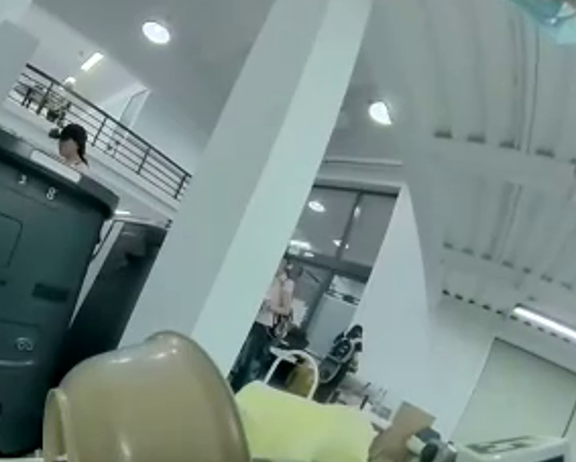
the tan bowl at pixel (149, 458) to point (401, 304) dist ... 625 cm.
point (243, 129) to point (155, 198) dist ... 592 cm.
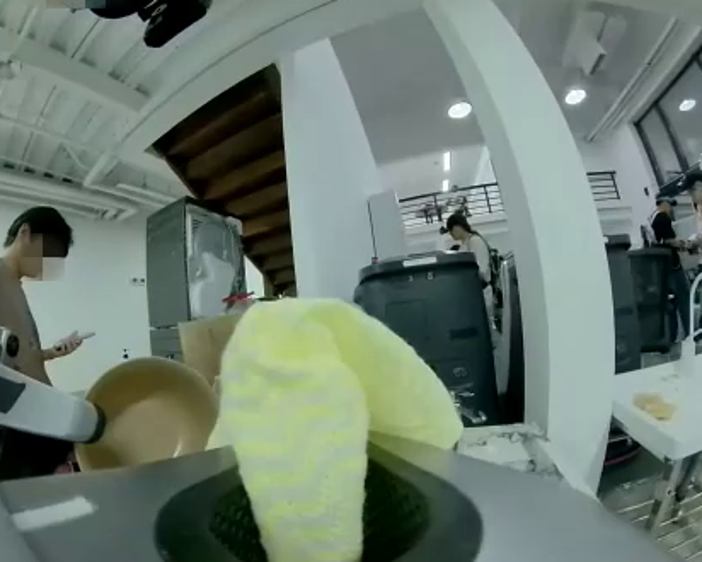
point (176, 252) to the cloth at pixel (307, 435) dist ... 177 cm.
point (396, 87) to point (300, 101) dist ... 396 cm.
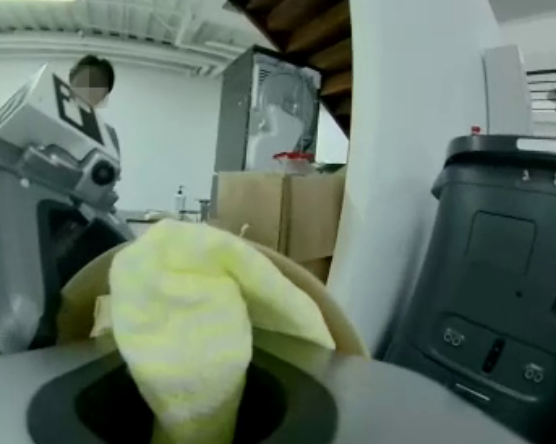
point (344, 96) to the pale yellow cloth at pixel (180, 352) dist ... 275 cm.
point (290, 145) to point (120, 85) dist ... 246 cm.
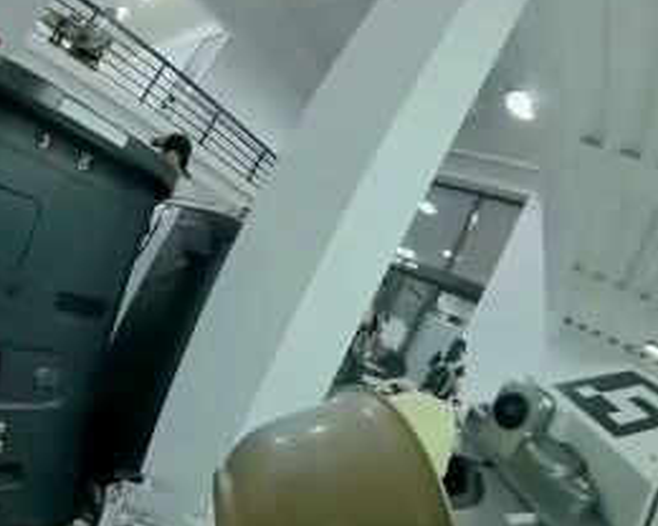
point (631, 330) to point (560, 175) dist ... 297 cm.
point (297, 294) to point (246, 254) dist ... 18 cm.
